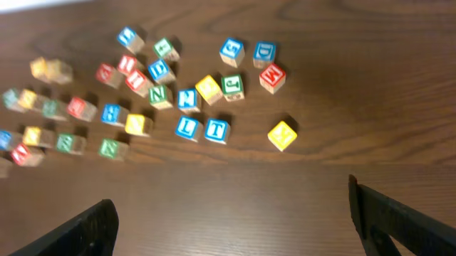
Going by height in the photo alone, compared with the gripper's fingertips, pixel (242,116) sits higher.
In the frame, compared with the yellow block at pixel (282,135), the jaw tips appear lower.
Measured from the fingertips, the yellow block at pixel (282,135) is 245 mm away.
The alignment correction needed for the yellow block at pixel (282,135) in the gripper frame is 78 mm right and 75 mm down.
